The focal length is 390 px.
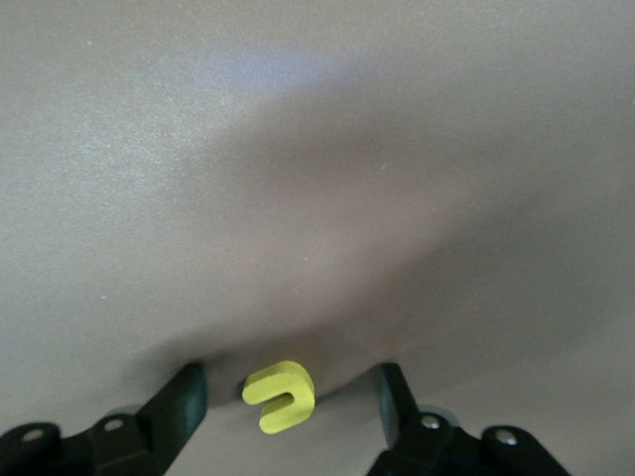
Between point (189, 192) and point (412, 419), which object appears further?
point (189, 192)

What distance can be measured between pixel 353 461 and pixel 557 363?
0.300 feet

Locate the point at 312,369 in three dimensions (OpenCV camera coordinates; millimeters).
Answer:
(-3, 50, 148)

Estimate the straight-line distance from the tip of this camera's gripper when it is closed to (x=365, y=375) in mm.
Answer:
33

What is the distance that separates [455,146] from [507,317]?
6.8cm

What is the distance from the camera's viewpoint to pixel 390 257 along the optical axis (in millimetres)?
139

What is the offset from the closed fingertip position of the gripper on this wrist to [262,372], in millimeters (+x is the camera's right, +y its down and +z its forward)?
(-11, -9, -18)

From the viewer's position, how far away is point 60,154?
0.420ft

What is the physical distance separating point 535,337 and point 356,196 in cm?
9.0

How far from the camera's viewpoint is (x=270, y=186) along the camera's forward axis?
13.2 centimetres

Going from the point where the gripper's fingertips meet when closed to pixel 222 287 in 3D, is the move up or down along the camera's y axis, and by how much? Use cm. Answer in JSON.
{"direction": "up", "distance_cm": 4.2}

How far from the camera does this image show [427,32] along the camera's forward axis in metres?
0.12

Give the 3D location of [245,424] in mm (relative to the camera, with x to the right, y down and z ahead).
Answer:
(-30, 74, 153)

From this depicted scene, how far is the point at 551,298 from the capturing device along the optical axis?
14.5cm

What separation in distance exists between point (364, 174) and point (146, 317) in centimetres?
9.5

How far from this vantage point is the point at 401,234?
0.14 meters

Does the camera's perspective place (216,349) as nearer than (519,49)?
No

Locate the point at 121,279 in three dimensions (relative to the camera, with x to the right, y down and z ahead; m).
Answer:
(-0.072, 0.014, 0.138)

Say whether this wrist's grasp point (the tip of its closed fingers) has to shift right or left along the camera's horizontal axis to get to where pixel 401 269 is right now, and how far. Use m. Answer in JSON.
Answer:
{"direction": "right", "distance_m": 0.040}

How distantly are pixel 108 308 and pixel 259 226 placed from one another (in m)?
0.06

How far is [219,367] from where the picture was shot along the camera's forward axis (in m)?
0.15

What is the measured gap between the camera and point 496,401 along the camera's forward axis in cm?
15.4

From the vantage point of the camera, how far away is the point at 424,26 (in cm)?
12.2

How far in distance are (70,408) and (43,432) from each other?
53mm
